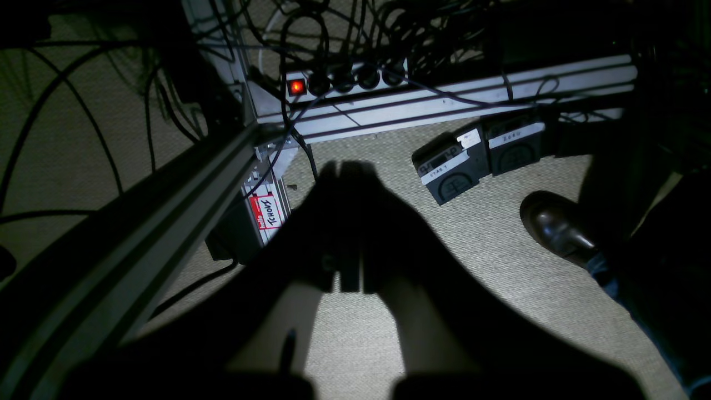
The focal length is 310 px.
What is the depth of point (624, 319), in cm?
87.5
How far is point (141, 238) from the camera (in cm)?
23.2
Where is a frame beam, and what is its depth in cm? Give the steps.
Location: (139, 222)
Edge pixels: (91, 217), (158, 302)
Span in the image = √((158 − 91)² + (302 − 217)²) = 108 px
Real span ≈ 8.2 cm
Depth = focal length × real span / span in the image = 310 × 8.2 / 108 = 23.5 cm
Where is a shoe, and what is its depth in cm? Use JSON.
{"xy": [555, 225], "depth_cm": 63.6}
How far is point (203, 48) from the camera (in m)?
0.463
